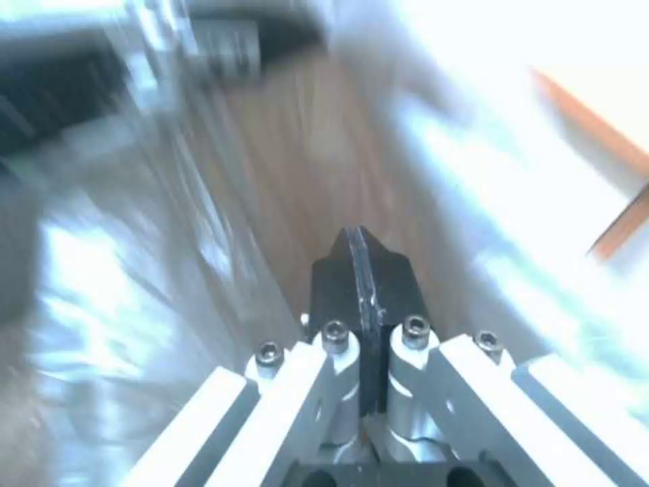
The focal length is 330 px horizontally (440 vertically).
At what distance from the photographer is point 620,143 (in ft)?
0.764

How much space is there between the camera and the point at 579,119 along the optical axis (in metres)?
0.253

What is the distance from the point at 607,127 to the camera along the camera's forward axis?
0.236m

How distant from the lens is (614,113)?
24.1cm

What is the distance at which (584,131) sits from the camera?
257mm

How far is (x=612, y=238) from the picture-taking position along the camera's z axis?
0.881ft
